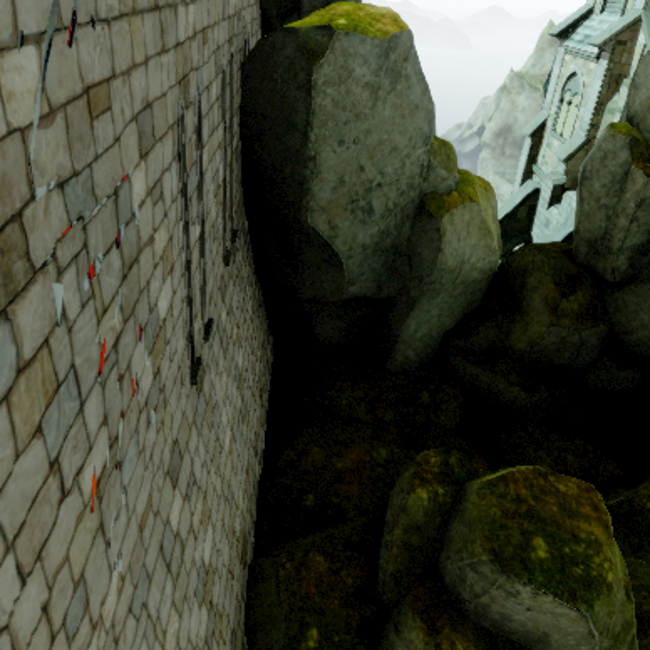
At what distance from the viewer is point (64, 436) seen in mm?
3131

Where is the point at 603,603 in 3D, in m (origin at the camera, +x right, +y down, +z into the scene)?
(3.43, 3.38, 7.51)

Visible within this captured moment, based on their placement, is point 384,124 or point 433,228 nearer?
point 384,124

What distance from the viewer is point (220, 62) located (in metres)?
7.59

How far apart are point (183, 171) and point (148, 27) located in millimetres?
1953

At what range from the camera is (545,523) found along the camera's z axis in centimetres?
797

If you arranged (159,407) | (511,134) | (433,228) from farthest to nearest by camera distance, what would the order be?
(511,134) → (433,228) → (159,407)

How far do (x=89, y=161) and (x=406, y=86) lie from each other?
830 centimetres

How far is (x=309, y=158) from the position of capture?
965 centimetres

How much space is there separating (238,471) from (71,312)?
732 cm

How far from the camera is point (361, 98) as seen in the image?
30.8ft

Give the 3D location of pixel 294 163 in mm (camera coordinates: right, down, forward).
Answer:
(-621, -3147, 9957)

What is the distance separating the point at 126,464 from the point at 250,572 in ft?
21.0

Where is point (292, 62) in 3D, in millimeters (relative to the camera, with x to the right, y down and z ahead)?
(-611, -4810, 9191)

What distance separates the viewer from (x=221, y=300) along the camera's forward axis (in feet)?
31.0

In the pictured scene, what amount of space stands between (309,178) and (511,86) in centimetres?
7744

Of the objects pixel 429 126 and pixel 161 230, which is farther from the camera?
pixel 429 126

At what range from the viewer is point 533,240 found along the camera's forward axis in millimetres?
25203

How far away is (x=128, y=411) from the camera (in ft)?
14.4

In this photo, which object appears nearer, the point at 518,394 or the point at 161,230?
the point at 161,230

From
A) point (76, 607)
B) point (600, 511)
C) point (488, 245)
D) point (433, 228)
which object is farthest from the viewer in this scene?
point (488, 245)

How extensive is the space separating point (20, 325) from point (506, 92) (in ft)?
280

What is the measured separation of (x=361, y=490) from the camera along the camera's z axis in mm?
11898
